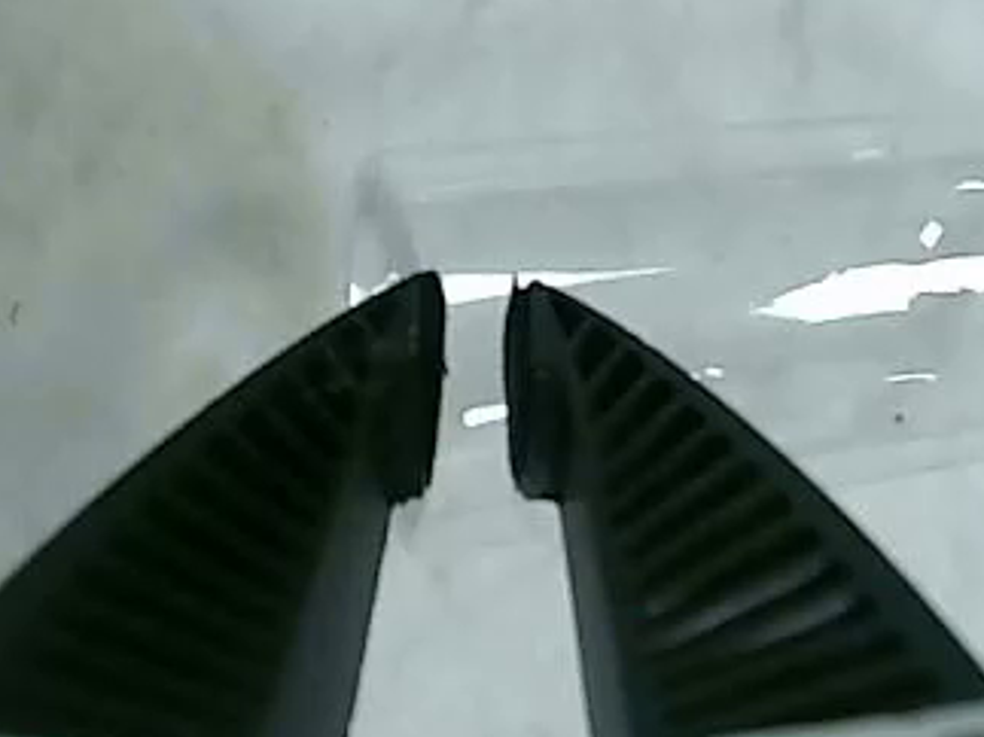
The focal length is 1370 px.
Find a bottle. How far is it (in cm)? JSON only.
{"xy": [918, 290], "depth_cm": 21.1}
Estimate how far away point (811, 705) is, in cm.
8.7
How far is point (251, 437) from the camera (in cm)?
11.4
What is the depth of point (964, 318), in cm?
21.3
